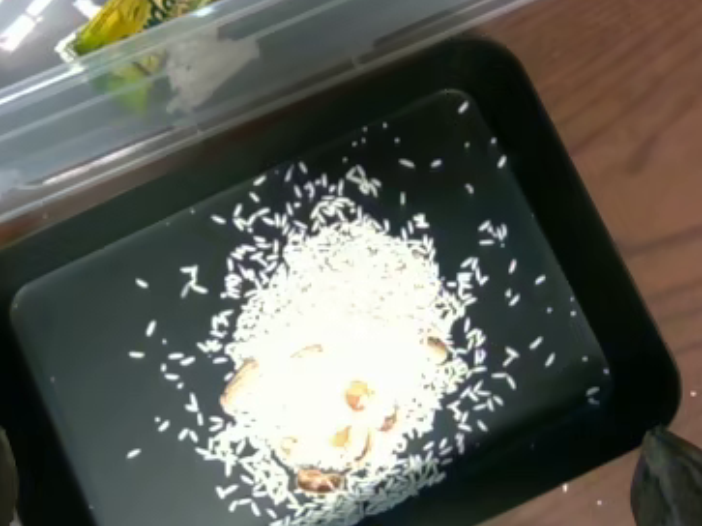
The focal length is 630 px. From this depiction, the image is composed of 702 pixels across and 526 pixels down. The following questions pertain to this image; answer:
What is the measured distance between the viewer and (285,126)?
0.28 meters

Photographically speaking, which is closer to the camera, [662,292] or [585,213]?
[585,213]

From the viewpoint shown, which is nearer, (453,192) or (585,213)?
(585,213)

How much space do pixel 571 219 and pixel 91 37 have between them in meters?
0.22

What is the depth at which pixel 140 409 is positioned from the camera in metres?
0.29

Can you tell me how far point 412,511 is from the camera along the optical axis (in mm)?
285

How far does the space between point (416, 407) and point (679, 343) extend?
0.416 feet

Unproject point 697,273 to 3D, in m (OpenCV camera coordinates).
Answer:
(0.163, 0.005, 0.304)

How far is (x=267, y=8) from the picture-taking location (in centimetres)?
21.7

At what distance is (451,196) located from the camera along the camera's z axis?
0.30m

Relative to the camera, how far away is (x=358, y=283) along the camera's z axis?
296 millimetres

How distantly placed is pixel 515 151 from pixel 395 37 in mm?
79

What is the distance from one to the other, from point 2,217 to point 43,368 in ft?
0.25

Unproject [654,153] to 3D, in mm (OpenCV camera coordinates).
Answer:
(145, -53, 308)

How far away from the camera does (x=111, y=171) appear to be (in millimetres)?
294

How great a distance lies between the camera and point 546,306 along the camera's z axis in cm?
29.9
